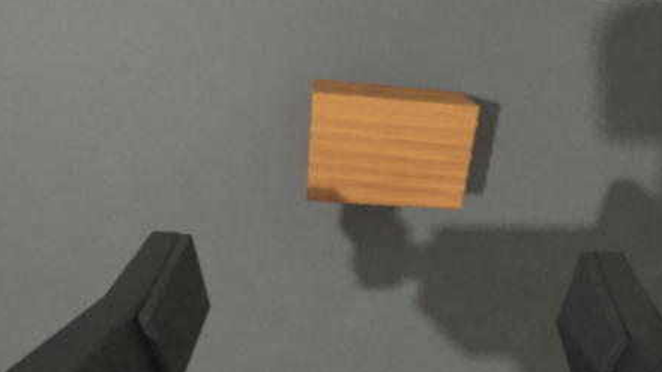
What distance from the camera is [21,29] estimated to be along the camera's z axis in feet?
0.575

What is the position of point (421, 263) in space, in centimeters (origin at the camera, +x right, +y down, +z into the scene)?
(3.7, 3.2, 20.9)

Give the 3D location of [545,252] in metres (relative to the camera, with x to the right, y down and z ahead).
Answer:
(0.090, 0.028, 0.209)

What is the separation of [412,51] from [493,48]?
29 millimetres

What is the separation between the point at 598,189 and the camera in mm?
200

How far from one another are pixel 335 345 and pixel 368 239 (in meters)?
0.052

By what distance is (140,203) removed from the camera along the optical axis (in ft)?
0.645

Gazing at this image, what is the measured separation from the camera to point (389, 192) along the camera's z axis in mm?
169

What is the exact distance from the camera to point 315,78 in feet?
0.598

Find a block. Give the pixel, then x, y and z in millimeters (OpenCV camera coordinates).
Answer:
[389, 144], at (19, -13, 164)

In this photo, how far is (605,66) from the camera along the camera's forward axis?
0.183m

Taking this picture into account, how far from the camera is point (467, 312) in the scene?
21.8 centimetres

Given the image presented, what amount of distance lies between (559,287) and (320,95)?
136mm

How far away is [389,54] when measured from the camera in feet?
0.591
